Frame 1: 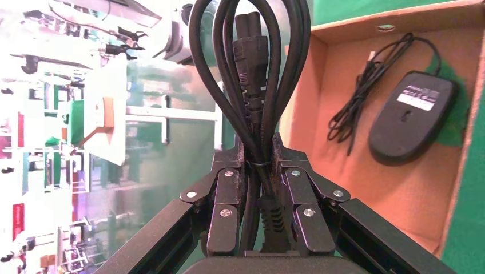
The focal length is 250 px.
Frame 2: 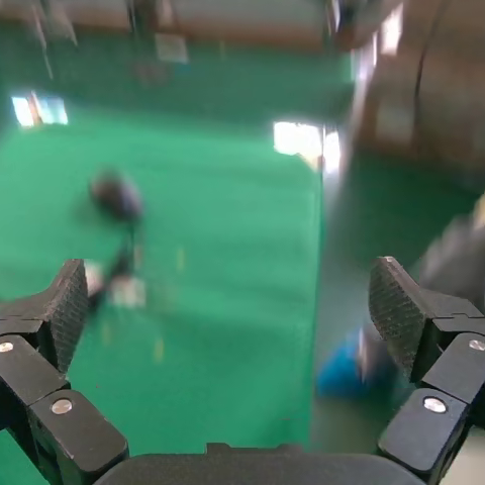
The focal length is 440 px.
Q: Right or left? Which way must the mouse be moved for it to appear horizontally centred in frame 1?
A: Left
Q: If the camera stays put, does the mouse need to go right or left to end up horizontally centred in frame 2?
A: Right
